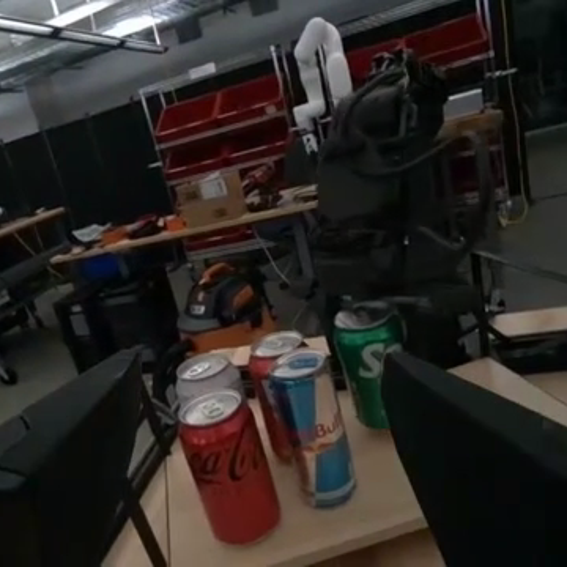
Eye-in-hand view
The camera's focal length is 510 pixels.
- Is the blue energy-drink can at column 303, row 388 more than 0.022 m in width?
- Yes.
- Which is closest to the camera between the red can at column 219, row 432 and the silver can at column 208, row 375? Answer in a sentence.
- In the comparison between the red can at column 219, row 432 and the silver can at column 208, row 375, the closer to the camera is the red can.
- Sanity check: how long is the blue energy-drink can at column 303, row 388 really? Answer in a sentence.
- The true length of the blue energy-drink can at column 303, row 388, not its pixel size, is 0.138 m.
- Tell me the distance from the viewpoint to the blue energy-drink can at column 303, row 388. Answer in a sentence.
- The z-distance from the camera to the blue energy-drink can at column 303, row 388 is 0.420 m.
